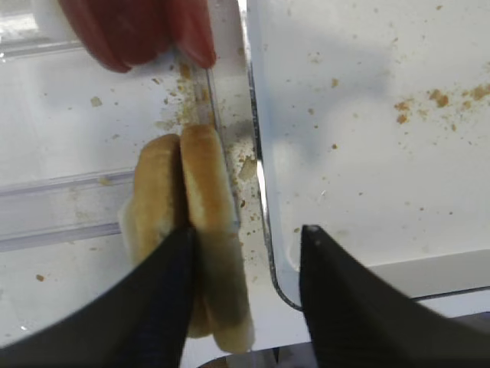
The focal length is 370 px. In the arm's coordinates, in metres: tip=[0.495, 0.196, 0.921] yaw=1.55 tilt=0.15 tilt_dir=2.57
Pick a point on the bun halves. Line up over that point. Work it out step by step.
Bun halves: pixel (203, 253)
Where the gripper would land: (249, 253)
Offset right in the picture ≈ -0.014 m
Offset up in the picture ≈ 0.003 m
Picture right, in the arm's axes = (cos(yaw), sin(yaw)) = (cos(1.55), sin(1.55)) = (0.021, 1.000)
Picture up, in the arm's axes = (-sin(yaw), cos(yaw)) = (-1.000, 0.021)
Move = offset right × picture right + offset up × picture up = -0.014 × (0.021, 1.000) + 0.003 × (-1.000, 0.021) = (-0.003, -0.014) m
New position = tip + move = (0.495, 0.196) + (-0.003, -0.014) = (0.492, 0.182) m
Length of the move = √((-0.003)² + (-0.014)²) = 0.014 m
Lined up before the move (within 0.02 m)? 0.014 < 0.02, so yes
